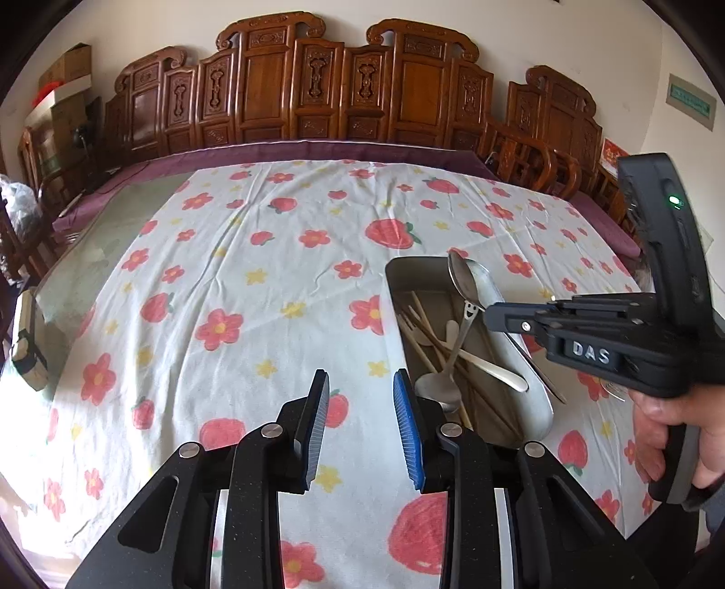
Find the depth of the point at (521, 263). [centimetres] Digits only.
39.6
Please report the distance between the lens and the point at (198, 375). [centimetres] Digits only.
23.6
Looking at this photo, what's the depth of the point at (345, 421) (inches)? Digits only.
8.9
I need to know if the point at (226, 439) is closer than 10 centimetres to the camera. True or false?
false
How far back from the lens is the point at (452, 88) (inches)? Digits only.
36.5
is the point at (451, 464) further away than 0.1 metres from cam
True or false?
false
